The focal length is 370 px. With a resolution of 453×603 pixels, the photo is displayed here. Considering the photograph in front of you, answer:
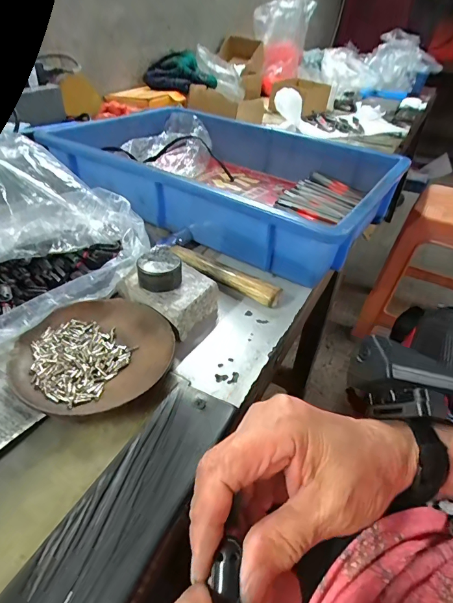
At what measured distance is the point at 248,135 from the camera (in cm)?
60.1

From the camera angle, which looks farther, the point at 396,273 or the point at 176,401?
the point at 396,273

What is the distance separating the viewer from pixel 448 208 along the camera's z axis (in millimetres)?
1039

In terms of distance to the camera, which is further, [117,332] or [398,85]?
[398,85]

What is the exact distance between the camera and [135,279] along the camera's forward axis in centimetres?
33.0

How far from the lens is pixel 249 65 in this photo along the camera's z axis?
1133 mm

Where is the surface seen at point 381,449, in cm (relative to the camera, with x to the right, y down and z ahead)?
(7.7, 7.3, 18.5)

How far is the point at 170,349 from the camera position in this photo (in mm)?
287

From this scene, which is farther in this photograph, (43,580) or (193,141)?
(193,141)

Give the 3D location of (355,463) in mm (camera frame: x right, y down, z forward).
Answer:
(60, 75, 173)

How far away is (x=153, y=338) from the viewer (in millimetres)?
296

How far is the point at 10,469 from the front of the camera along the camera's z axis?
0.220 metres

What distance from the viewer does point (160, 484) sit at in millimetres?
213

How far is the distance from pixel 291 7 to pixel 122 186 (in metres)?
0.966

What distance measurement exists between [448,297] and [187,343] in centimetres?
147.6

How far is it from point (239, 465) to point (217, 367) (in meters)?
0.140

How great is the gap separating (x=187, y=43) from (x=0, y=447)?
3.376 ft

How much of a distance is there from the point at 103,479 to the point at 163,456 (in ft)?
0.117

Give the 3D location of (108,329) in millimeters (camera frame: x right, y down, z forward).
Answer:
(-97, 23, 307)

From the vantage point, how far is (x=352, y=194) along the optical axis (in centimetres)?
54.5

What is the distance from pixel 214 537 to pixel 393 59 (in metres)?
1.587

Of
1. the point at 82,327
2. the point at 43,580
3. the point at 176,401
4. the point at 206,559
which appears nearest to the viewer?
the point at 206,559

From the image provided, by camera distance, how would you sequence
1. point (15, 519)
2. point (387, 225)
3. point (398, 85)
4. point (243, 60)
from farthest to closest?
1. point (387, 225)
2. point (398, 85)
3. point (243, 60)
4. point (15, 519)
